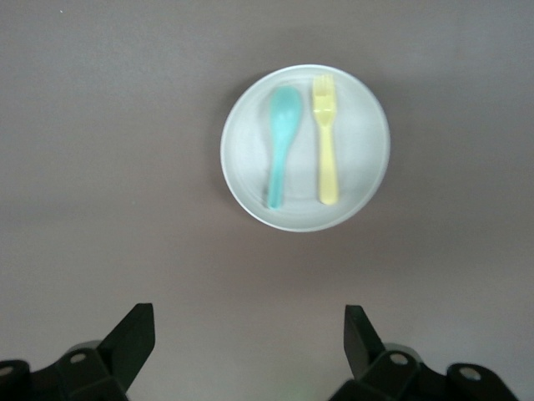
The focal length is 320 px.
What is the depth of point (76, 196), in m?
0.39
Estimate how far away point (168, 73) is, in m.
0.35
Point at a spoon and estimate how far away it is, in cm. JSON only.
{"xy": [281, 144], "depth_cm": 38.2}
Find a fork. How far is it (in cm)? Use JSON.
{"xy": [327, 142], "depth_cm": 38.8}
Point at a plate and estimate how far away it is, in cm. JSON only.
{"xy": [359, 124], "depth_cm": 38.5}
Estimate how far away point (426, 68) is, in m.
0.37
